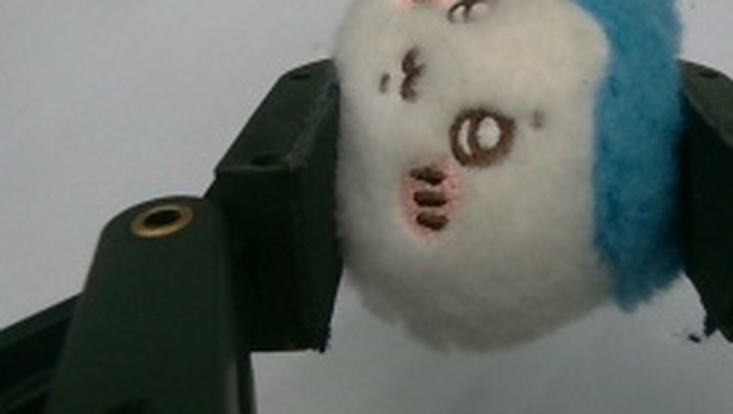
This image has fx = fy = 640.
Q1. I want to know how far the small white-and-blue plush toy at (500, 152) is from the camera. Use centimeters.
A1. Approximately 9.0 centimeters.

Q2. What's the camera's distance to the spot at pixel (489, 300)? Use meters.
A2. Approximately 0.095 meters.

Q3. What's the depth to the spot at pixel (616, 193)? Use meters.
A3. Approximately 0.089 meters.

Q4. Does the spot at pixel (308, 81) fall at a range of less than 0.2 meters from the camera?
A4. Yes.

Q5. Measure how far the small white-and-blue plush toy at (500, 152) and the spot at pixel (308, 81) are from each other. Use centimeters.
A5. Approximately 3.4 centimeters.

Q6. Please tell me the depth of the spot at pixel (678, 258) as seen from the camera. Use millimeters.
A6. Approximately 95 millimeters.

